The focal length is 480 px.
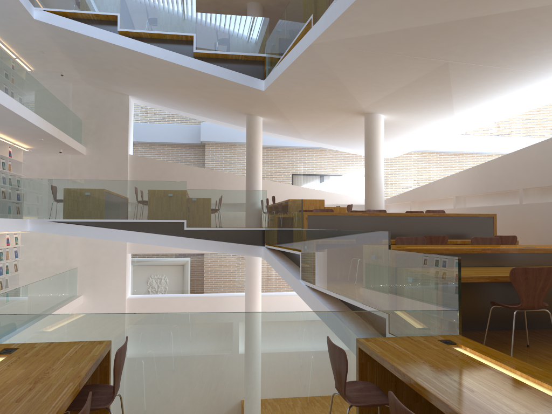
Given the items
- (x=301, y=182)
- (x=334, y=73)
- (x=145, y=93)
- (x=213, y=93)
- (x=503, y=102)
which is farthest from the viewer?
(x=301, y=182)

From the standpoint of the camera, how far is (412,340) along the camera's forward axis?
319 centimetres

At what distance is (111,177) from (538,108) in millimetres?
10592

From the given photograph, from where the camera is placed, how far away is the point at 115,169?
13495 millimetres

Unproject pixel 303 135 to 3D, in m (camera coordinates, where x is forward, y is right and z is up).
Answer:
(13.84, 0.79, 2.08)

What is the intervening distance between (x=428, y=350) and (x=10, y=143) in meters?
11.0

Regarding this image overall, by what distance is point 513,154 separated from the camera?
8.50m

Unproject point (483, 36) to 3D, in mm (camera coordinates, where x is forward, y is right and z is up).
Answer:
(6037, 2618, 2148)

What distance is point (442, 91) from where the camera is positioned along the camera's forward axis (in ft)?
27.4

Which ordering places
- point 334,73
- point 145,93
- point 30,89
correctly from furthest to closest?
point 145,93 → point 30,89 → point 334,73

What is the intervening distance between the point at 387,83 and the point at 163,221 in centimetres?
493

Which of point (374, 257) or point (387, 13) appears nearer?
point (374, 257)

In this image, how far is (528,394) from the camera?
217 centimetres

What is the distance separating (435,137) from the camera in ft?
38.1

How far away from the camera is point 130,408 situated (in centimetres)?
319

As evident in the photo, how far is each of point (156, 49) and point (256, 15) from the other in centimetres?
398

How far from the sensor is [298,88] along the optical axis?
30.4 ft

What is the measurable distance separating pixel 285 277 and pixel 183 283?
268 inches

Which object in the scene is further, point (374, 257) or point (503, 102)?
point (503, 102)

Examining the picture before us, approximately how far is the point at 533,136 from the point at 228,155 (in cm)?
853

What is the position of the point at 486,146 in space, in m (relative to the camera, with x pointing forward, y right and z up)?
(9.51, 4.19, 1.20)

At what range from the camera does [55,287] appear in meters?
11.2

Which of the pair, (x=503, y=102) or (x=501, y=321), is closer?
(x=501, y=321)
